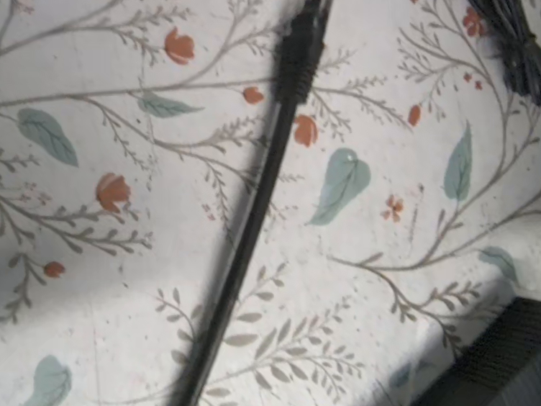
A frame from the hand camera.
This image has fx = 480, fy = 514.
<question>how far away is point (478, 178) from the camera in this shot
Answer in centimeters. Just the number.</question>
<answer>23</answer>
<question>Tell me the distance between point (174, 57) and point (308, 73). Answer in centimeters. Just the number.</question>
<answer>5</answer>
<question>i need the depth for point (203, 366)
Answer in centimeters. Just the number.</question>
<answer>16</answer>
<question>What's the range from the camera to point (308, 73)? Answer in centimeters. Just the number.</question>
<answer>18</answer>
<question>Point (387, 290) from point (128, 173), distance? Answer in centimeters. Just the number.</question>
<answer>11</answer>
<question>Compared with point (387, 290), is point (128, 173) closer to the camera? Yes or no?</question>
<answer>Yes.</answer>
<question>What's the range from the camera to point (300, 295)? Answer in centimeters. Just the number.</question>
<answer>19</answer>
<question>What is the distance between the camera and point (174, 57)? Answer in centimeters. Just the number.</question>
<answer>17</answer>
